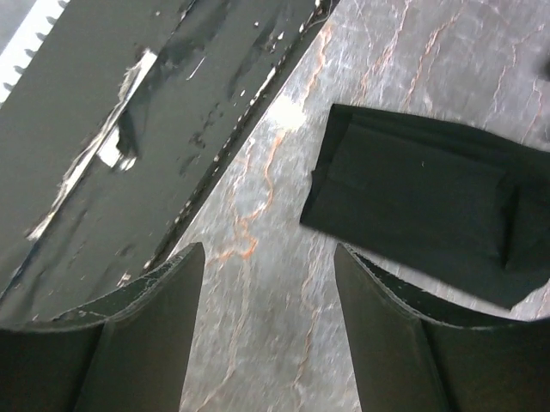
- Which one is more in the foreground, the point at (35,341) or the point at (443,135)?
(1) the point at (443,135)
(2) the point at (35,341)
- (2)
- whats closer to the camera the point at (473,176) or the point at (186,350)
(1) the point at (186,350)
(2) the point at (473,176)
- (1)
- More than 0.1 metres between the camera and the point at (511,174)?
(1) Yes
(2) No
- (1)
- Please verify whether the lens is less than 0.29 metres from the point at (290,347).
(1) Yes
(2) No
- (1)
